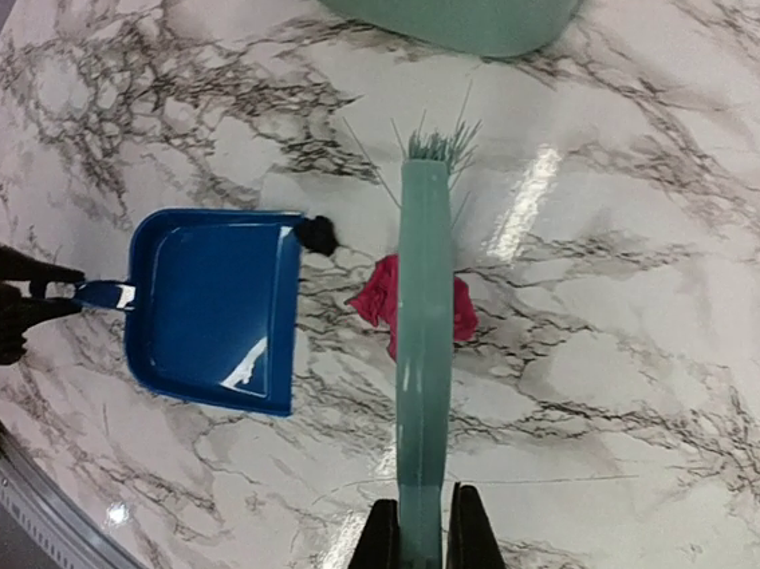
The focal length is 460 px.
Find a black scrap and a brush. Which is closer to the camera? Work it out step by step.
Black scrap: pixel (318, 236), depth ≈ 27.5 cm
Brush: pixel (422, 342), depth ≈ 7.7 cm
Comparison: 7.7 < 27.5
Closer: brush
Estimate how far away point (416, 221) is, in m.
0.086
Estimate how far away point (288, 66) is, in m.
0.281
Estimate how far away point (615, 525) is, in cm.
24.7
